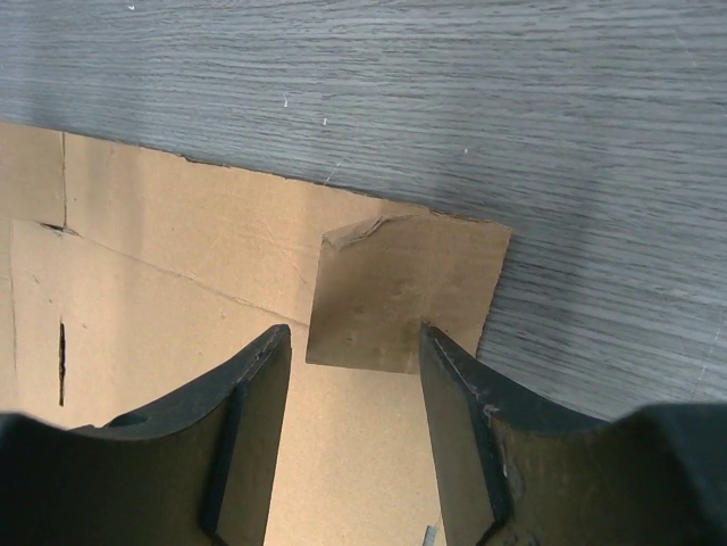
Tell me how far into the scene the point at <587, 52> sits, measured from the camera. (in inches)

about 5.1 inches

Tell me how far into the scene the point at <212, 476> sits, measured from the camera. (in inches)

about 2.8 inches

Tell me how far into the scene the point at <600, 74> sits, measured from the camera. (in inches)

about 5.0 inches

